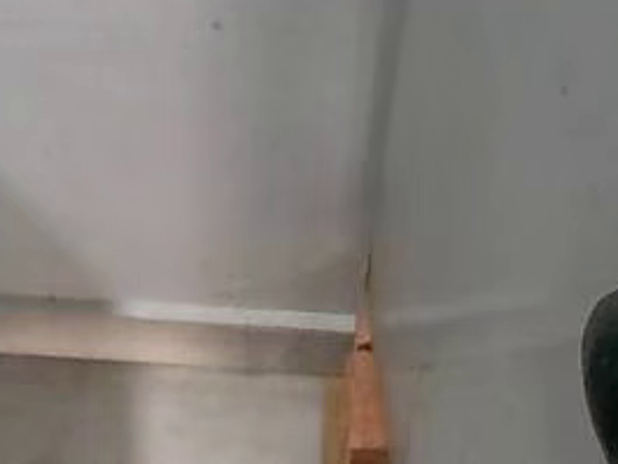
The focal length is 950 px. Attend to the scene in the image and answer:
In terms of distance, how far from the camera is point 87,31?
72.8 cm

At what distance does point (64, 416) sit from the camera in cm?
94.8

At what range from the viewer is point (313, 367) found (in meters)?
0.99

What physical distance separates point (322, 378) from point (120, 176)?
31.4cm

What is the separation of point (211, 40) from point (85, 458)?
44.0cm

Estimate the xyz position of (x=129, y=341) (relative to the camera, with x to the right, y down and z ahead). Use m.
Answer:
(-0.188, 0.114, 0.979)

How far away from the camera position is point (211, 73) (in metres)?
0.76

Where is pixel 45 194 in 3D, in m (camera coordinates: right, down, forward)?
(-0.241, -0.034, 0.853)

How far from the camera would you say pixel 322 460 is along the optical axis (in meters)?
0.93

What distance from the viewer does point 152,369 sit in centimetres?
99.2

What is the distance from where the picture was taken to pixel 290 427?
37.56 inches

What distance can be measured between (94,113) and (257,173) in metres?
0.15

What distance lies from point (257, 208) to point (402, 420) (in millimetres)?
273

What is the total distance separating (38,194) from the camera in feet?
2.80

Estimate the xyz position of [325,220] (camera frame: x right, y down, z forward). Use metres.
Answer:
(0.013, -0.010, 0.871)

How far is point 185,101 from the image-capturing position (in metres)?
0.78
